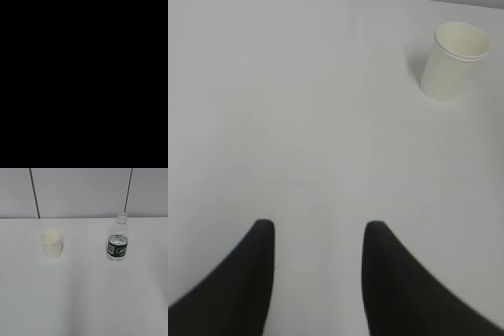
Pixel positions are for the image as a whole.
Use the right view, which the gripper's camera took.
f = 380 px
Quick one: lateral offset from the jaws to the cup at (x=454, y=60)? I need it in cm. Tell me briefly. The TCP must translate sideways to align with the cup at (x=454, y=60), by 16.2 centimeters right.
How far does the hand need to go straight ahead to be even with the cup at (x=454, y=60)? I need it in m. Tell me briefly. Along the tool axis, the cup at (x=454, y=60) sits beyond the tool tip by 0.364 meters.
